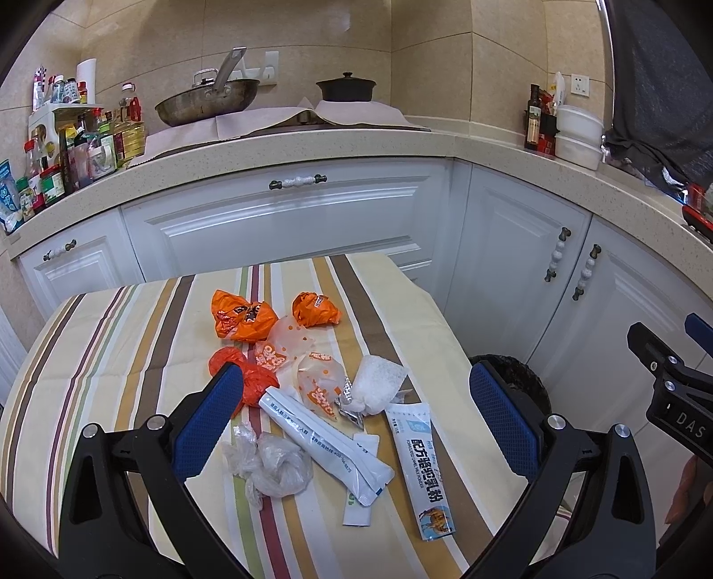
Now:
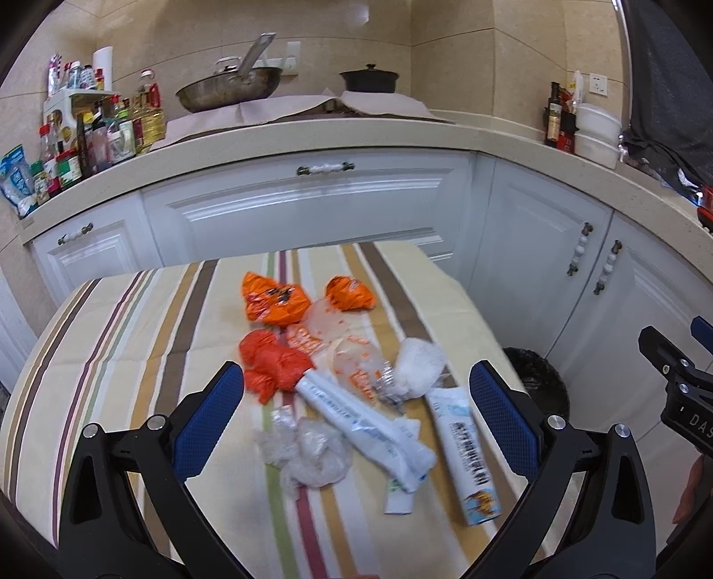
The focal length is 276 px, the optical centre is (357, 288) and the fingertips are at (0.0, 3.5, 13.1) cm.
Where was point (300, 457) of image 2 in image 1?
[261, 470]
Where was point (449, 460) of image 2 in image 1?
[406, 476]
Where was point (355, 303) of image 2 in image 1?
[321, 319]
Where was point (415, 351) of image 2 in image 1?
[374, 367]
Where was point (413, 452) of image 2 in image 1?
[369, 468]
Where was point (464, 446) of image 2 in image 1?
[420, 463]
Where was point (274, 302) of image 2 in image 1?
[242, 320]
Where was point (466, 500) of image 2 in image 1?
[420, 516]
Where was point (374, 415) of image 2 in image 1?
[331, 431]
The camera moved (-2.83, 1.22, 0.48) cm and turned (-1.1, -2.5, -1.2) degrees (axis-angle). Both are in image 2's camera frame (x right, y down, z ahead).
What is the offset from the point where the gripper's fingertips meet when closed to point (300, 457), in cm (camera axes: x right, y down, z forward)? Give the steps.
In image 1: (261, 470)
Lens distortion: too large to triangulate
Estimated depth ≈ 17.0 cm
Right of the camera ≈ -4.2 cm
Down from the camera ≈ 12.4 cm
Offset = (right, down, depth) - fingertips = (-4.2, 12.4, 17.0) - (0.0, 3.5, 13.1) = (-4.2, 8.9, 3.9) cm
Between the fingers? no
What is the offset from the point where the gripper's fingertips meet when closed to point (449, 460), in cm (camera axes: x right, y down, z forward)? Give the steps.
In image 1: (406, 476)
Lens distortion: too large to triangulate
Estimated depth ≈ 17.2 cm
Right of the camera ≈ 7.0 cm
Down from the camera ≈ 13.2 cm
Offset = (right, down, depth) - fingertips = (7.0, 13.2, 17.2) - (0.0, 3.5, 13.1) = (7.0, 9.7, 4.1) cm
Between the fingers? no
